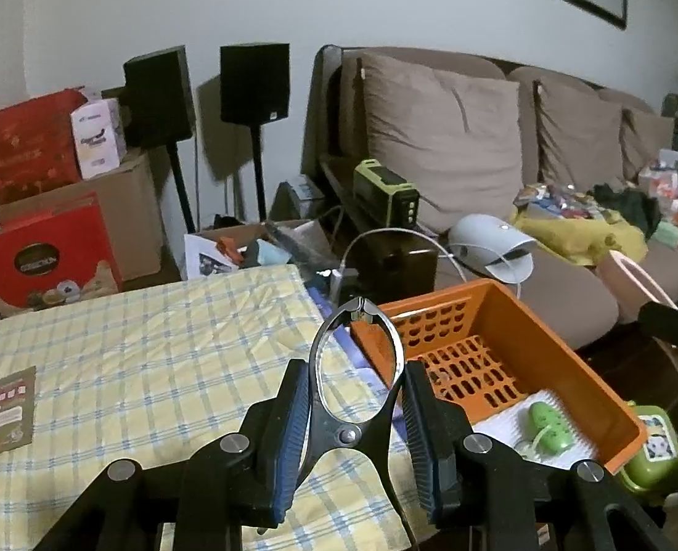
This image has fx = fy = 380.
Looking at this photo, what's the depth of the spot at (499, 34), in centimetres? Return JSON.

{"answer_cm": 113.9}

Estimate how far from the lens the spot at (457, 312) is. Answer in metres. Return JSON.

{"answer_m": 0.531}

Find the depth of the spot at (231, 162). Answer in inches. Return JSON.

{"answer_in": 44.8}

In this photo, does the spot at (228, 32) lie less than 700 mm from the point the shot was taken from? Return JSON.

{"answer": false}

